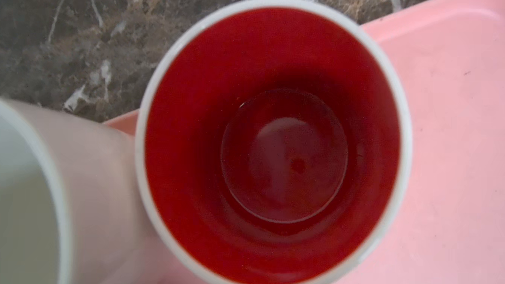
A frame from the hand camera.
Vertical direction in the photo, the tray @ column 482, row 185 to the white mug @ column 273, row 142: up.
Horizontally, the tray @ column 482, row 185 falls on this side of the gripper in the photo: right
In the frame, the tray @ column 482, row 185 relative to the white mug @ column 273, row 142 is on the right.
